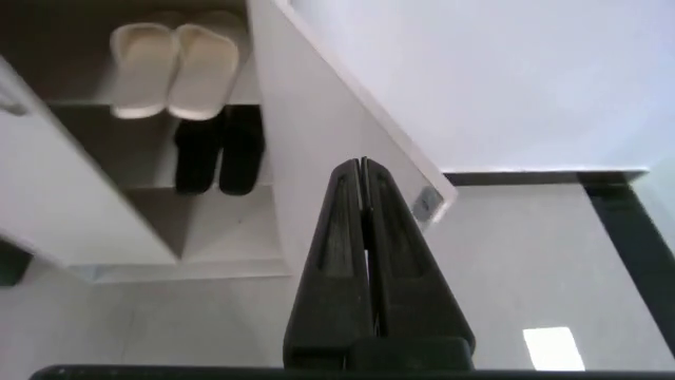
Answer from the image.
pixel column 141, row 232 or pixel column 228, row 79 in front = pixel column 228, row 79
pixel column 96, row 254 distance from viewpoint = 80 cm
more distant of pixel column 211, row 358 / pixel column 43, row 204 = pixel column 211, row 358
viewer distance to pixel column 111, row 72 = 53 cm
depth to pixel column 107, row 24 = 57 cm
